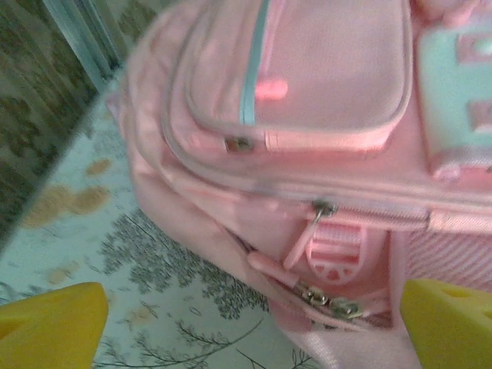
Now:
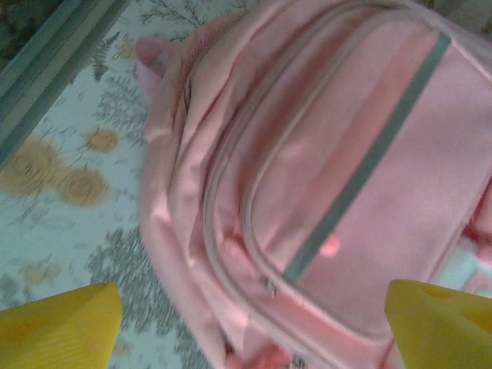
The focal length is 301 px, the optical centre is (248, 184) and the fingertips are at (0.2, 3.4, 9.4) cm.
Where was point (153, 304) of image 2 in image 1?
[169, 261]
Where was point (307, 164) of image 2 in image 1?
[223, 48]
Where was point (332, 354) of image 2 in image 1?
[353, 178]
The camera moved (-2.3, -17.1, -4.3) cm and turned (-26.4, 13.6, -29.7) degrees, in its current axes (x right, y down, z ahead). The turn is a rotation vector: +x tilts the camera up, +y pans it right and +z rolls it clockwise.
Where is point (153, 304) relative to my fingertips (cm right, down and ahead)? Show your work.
Match in image 1: (169, 261)
Lens distortion: small
With the camera's turn undone = (169, 261) rotated by (26.4, -13.6, 29.7) degrees = (91, 49)
Parallax in y = 49 − 304 = -255 px
Pixels from centre = 49 − 184 = -135 px
Depth = (focal length × move down − pixels from centre × move ahead) / parallax = (301 × (-17.1) − (-135) × (-4.3)) / (-255) = (-5147.1 − 580.5) / (-255) = -5727.6 / (-255) = 22.5 cm
Right of the camera ≈ -7.2 cm
Down from the camera ≈ 9.1 cm
From the fingertips = (right, down, depth) − fingertips = (-7.2, 9.1, 22.5) − (0.2, 3.4, 9.4) = (-7.4, 5.7, 13.1) cm
If I closed now, would that point be between the fingertips? no
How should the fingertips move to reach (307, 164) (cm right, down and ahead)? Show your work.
Match in image 1: (223, 48)
Lens distortion: small
With the camera's turn undone = (223, 48) rotated by (26.4, -13.6, 29.7) degrees = (277, -197)
Parallax in y = -197 − 164 = -361 px
Pixels from centre = -197 − 184 = -381 px
Depth = (focal length × move down − pixels from centre × move ahead) / parallax = (301 × (-17.1) − (-381) × (-4.3)) / (-361) = (-5147.1 − 1638.3) / (-361) = -6785.4 / (-361) = 18.8 cm
Right of the camera = (x − centre x) × depth / focal length = (307 − 248) × 18.8 / 301 = 3.7 cm
Down from the camera = (y − centre y) × depth / focal length = (164 − 184) × 18.8 / 301 = -1.2 cm
From the fingertips = (right, down, depth) − fingertips = (3.7, -1.2, 18.8) − (0.2, 3.4, 9.4) = (3.5, -4.6, 9.4) cm
If I closed now, would that point be between the fingertips? no
